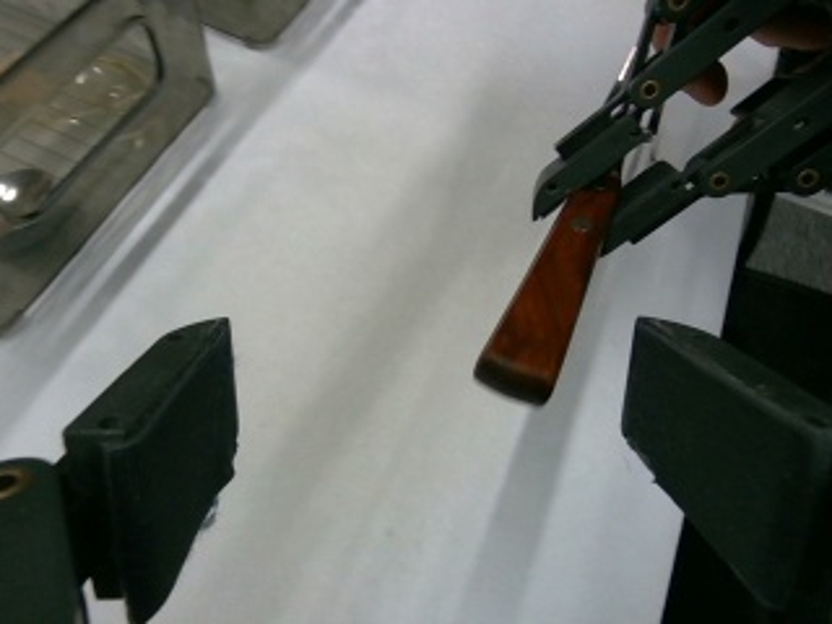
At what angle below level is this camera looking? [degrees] 62°
